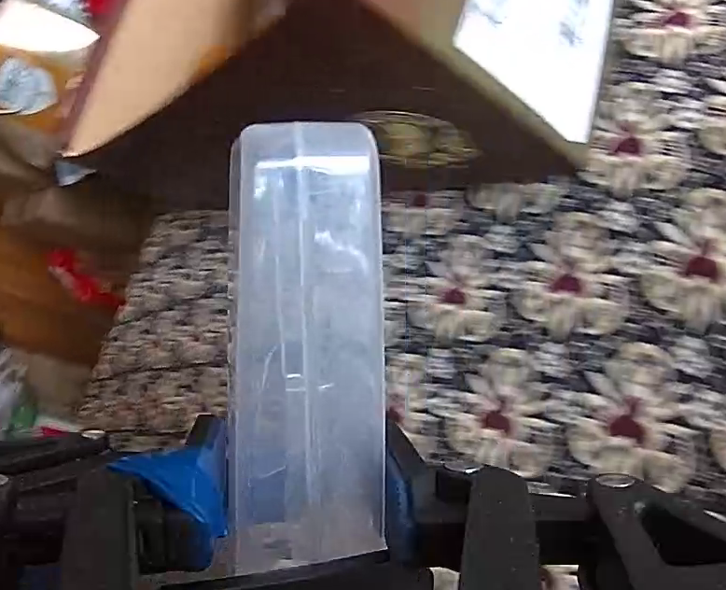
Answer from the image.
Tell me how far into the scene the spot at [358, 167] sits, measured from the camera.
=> 12.0 centimetres
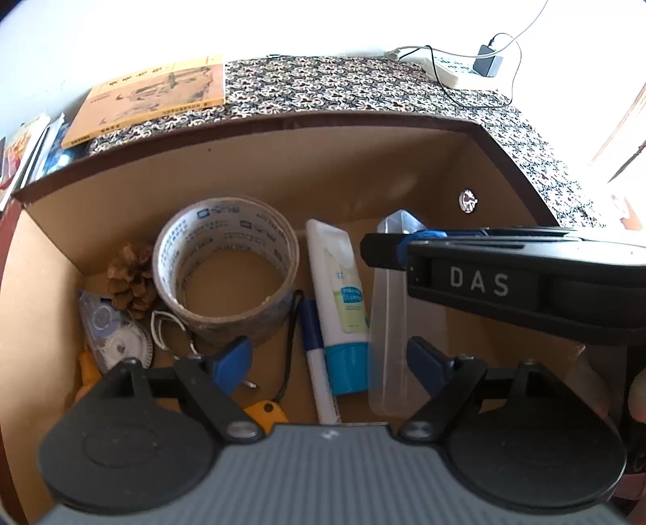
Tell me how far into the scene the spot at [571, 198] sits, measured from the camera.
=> 35.6 centimetres
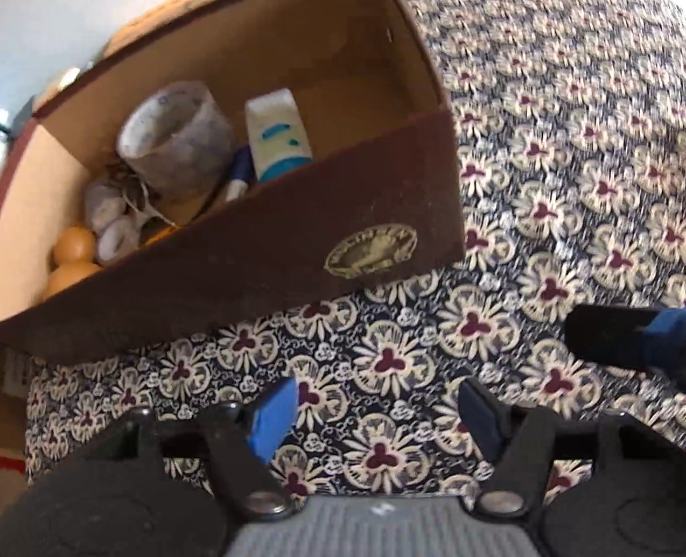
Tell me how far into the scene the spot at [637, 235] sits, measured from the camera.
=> 19.6 centimetres
